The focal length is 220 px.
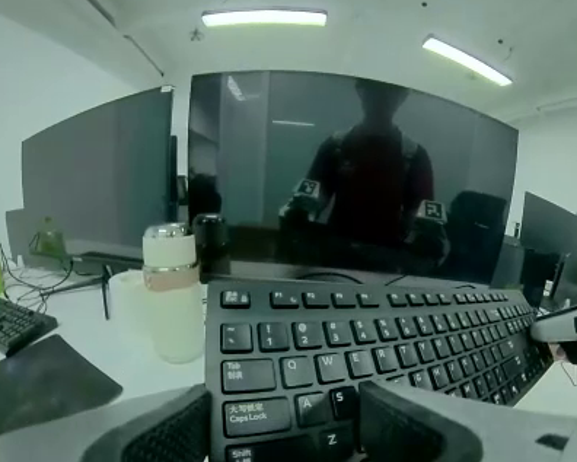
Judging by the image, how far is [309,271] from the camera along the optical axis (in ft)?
1.26

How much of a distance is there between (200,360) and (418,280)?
417 mm

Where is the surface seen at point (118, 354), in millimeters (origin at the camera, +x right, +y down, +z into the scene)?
(-288, 194, 274)

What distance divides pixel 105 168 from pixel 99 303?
331 millimetres

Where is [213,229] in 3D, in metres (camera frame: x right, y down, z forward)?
(-0.133, -0.005, 0.383)

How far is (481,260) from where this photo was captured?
36.0cm

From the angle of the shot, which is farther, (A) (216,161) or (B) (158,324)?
(A) (216,161)

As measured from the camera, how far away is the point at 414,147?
339 millimetres

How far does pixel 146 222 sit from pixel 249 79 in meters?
0.32

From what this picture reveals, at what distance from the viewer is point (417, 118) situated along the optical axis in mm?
330

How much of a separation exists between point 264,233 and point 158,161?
242 mm

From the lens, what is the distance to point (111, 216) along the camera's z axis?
1.336 ft

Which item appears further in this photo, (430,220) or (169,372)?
(430,220)

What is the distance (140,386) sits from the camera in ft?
0.72

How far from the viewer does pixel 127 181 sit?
15.35 inches

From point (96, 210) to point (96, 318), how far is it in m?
0.24

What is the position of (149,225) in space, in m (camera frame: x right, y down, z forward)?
(-0.273, -0.020, 0.398)

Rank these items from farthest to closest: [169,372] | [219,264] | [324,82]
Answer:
[219,264]
[324,82]
[169,372]

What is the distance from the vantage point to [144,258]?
0.869ft

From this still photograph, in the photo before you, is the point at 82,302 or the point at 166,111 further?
the point at 82,302

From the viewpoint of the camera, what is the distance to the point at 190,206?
15.02 inches

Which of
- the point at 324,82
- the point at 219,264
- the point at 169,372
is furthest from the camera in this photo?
the point at 219,264

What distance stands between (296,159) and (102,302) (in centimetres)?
57.3
